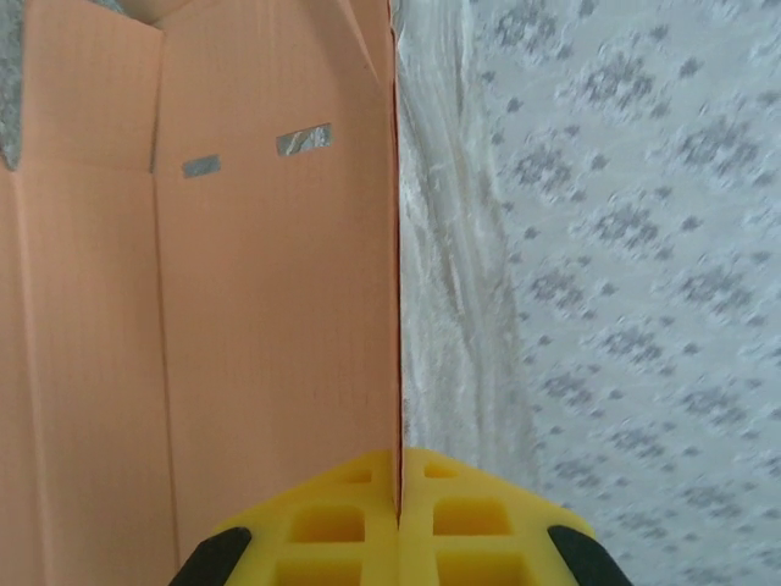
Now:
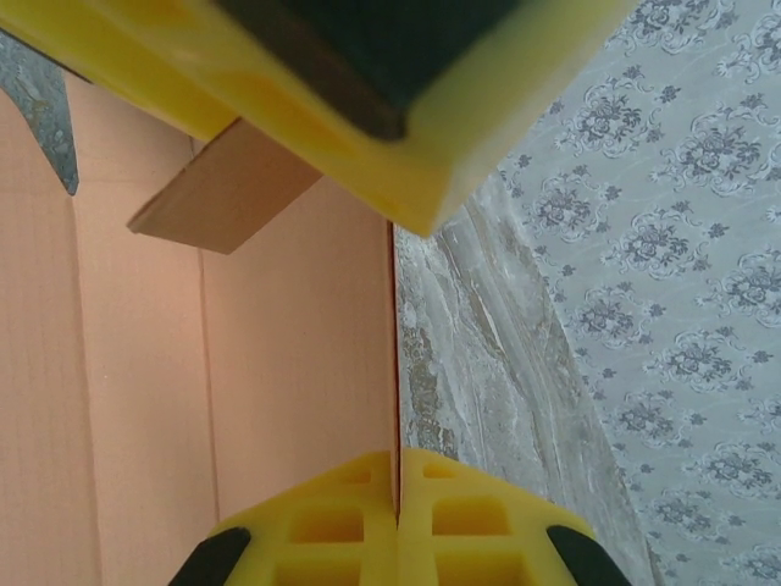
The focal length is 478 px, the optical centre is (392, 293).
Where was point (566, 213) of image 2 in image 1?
[545, 172]
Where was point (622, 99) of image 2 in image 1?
[639, 61]
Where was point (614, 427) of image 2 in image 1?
[537, 391]
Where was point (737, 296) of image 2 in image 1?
[689, 290]
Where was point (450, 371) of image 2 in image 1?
[414, 337]
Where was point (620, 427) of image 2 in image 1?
[542, 391]
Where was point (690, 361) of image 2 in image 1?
[625, 342]
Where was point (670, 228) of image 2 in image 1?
[646, 212]
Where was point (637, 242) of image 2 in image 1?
[609, 219]
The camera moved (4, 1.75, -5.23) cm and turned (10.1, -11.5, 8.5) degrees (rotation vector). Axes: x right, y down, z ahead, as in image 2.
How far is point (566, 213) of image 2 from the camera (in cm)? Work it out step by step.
In image 1: (545, 172)
Lens distortion: small
With the camera's turn undone = (545, 172) rotated by (-10.1, 11.5, -8.5) degrees = (637, 223)
Shift in x = 637 − 566 = 71 px
Pixels from centre = 637 − 392 = 245 px
Depth = (focal length × move right − pixels from centre × move ahead) ÷ shift = (478 × 4 − 245 × (-5.23)) ÷ 71 = (1912 − (-1281.35)) ÷ 71 = 3193.35 ÷ 71 = 45.0 cm
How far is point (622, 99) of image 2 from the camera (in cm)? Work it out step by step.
In image 1: (639, 61)
Lens distortion: small
With the camera's turn undone = (639, 61) rotated by (-10.1, 11.5, -8.5) degrees = (715, 95)
Shift in x = 715 − 622 = 93 px
Pixels from centre = 715 − 392 = 323 px
Depth = (focal length × move right − pixels from centre × move ahead) ÷ shift = (478 × 4 − 323 × (-5.23)) ÷ 93 = (1912 − (-1689.29)) ÷ 93 = 3601.29 ÷ 93 = 38.7 cm
